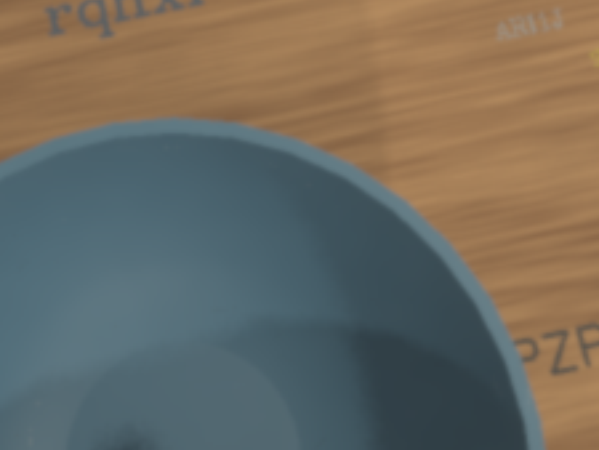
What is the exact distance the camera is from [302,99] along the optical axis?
27.5 centimetres

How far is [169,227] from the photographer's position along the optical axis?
0.248 m

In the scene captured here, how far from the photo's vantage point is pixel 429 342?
23.7 cm

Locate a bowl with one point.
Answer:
(171, 408)

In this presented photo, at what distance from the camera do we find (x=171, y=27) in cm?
27.5

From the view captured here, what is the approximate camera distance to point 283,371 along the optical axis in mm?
261

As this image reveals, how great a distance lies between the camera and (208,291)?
260mm

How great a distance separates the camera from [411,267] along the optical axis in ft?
0.750
